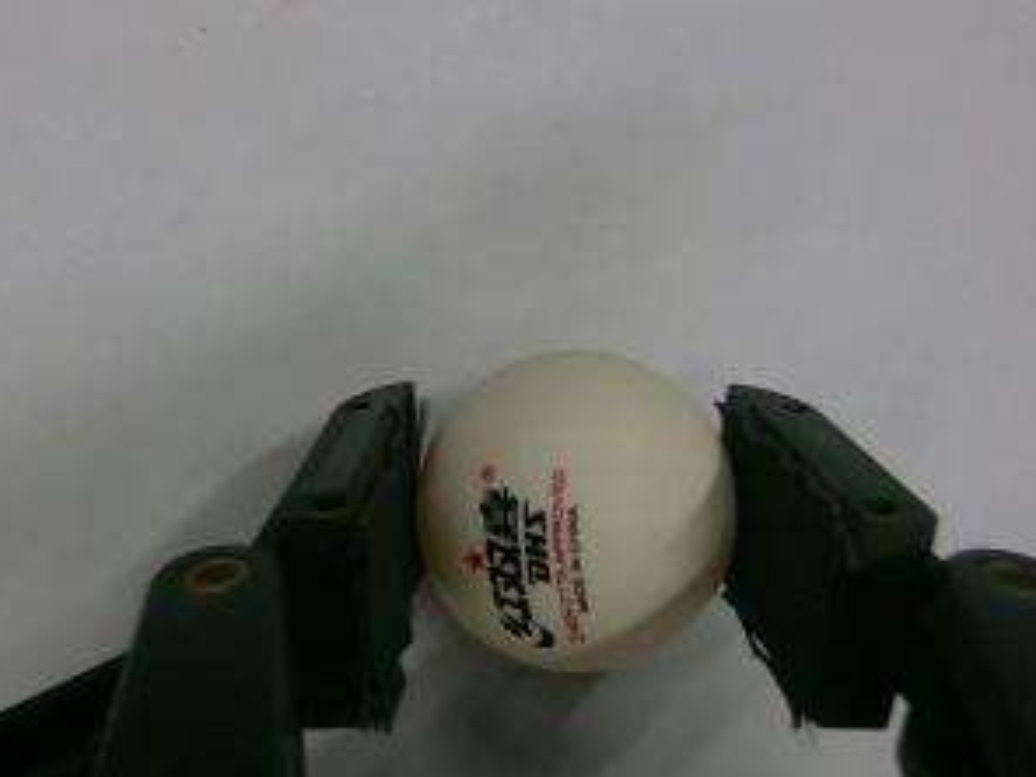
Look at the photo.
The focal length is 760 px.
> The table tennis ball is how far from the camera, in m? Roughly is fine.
0.07 metres
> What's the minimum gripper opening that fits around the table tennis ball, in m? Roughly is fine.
0.03 metres
